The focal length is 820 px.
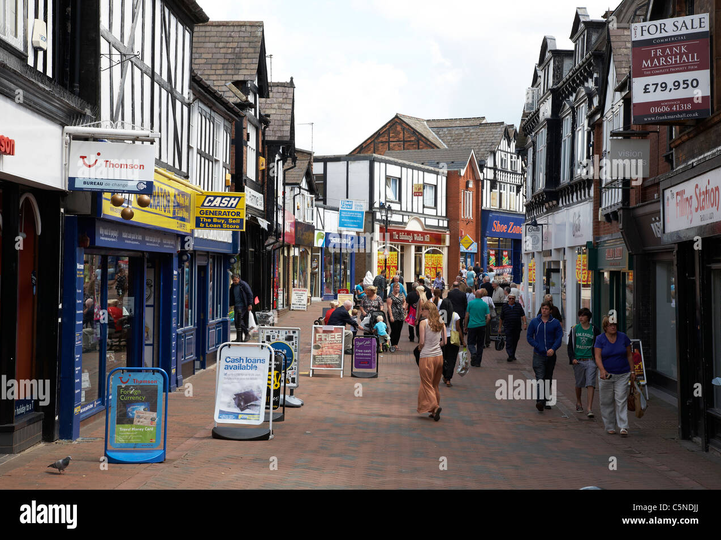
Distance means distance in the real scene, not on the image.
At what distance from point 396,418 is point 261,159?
18.5 metres

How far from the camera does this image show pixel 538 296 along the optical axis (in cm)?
3106

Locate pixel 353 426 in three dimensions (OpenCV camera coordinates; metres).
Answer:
(-0.10, 2.20, 11.51)

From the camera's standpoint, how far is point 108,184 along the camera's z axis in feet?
31.9

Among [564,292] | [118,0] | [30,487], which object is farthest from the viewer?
[564,292]

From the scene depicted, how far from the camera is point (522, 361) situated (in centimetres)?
2038

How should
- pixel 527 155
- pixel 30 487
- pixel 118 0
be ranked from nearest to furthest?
pixel 30 487, pixel 118 0, pixel 527 155

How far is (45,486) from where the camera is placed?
7.47 m

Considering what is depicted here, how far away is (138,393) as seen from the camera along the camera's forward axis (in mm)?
8566

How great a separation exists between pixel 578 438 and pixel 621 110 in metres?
9.94

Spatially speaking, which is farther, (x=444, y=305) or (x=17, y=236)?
(x=444, y=305)

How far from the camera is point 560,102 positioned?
2690 centimetres

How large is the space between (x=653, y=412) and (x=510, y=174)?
2144 inches

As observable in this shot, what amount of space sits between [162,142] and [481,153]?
50.7 meters

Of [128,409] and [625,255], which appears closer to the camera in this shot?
[128,409]

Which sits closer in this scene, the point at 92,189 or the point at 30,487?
the point at 30,487

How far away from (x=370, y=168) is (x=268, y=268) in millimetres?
20975

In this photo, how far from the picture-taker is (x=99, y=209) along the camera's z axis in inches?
397

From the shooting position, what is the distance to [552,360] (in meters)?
13.6

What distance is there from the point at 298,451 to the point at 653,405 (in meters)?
7.58

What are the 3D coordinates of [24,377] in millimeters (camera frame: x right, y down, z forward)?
(-3931, 1261, 9595)

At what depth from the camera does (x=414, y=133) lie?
63570 mm

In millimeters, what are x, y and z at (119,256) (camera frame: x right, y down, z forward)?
(-3661, -202, 12462)
